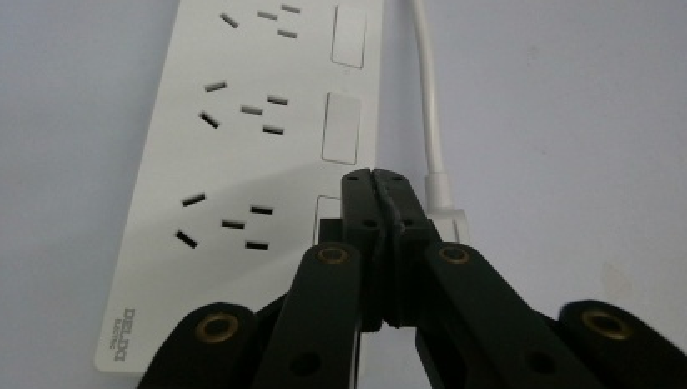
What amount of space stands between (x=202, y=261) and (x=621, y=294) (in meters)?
0.222

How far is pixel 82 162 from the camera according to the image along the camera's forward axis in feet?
0.465

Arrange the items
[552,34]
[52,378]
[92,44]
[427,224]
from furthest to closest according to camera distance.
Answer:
[552,34] → [92,44] → [52,378] → [427,224]

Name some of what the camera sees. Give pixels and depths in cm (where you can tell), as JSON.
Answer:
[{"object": "cable", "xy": [427, 104]}, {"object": "power strip", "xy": [244, 139], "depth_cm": 13.7}]

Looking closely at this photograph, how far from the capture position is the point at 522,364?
0.049 metres

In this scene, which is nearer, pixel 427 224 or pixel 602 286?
pixel 427 224

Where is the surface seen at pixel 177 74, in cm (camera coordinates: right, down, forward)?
(-6.2, -4.5, 13.6)

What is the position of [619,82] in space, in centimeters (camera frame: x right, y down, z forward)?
(18.9, -7.6, 24.4)

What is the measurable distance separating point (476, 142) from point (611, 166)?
9.8 centimetres

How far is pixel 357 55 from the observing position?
160 mm

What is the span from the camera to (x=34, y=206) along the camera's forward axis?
13.4 cm

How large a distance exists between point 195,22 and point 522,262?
0.189m

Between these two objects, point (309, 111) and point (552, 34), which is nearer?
point (309, 111)

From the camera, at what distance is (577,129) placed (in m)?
0.222

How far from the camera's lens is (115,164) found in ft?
0.476

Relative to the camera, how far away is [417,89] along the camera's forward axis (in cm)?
19.5

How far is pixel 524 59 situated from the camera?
22.4cm

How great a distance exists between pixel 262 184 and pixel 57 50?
0.105m
